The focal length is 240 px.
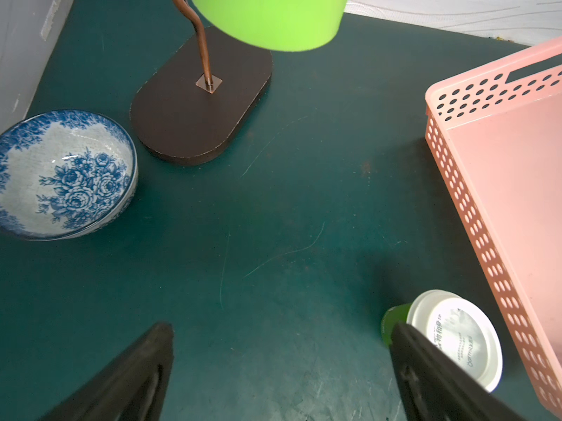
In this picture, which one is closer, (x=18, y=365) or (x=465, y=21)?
(x=18, y=365)

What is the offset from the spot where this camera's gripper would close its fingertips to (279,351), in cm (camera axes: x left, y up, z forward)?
(0.3, -7.8, 13.2)

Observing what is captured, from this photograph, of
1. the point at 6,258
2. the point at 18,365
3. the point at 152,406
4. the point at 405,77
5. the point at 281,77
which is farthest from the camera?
the point at 405,77

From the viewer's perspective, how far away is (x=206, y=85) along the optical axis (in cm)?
28.8

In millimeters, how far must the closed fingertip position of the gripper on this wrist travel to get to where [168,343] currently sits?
48

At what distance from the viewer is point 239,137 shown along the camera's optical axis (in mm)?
297

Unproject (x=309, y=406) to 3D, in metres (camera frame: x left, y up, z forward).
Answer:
(-0.026, -0.167, 0.218)

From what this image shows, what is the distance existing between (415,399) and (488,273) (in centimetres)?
23.2

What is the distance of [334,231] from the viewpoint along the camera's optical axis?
27.5 cm

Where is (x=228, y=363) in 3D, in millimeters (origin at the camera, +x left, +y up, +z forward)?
(48, -131, 220)

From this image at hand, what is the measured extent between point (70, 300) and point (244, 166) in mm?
205

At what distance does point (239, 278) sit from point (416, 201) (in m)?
0.237

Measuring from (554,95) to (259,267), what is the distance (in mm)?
441

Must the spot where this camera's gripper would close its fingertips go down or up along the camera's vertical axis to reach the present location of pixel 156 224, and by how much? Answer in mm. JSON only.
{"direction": "up", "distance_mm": 35}

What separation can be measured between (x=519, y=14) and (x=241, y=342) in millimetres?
699

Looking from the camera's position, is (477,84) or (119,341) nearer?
(119,341)

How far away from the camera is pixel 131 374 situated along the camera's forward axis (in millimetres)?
74

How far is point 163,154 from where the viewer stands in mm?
258

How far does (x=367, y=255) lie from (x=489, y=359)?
0.123 m

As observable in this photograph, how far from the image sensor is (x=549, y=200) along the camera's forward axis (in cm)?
27.9

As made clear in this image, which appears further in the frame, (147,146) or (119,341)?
(147,146)

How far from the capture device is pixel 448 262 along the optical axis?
28.1 centimetres

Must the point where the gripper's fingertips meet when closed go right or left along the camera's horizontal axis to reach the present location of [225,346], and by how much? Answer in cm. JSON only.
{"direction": "left", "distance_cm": 5.3}

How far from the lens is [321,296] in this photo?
0.820ft

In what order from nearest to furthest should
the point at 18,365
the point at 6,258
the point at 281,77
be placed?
the point at 18,365, the point at 6,258, the point at 281,77

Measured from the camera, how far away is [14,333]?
0.671 feet

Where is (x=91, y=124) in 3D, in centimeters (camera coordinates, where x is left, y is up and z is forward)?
(18.3, 7.8, 22.8)
